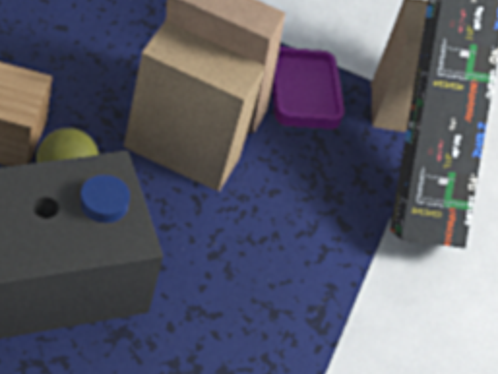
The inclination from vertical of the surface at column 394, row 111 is 0 deg.
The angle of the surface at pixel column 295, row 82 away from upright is 90 deg.
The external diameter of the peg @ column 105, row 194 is 3 centimetres.
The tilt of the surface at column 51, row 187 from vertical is 89 deg.
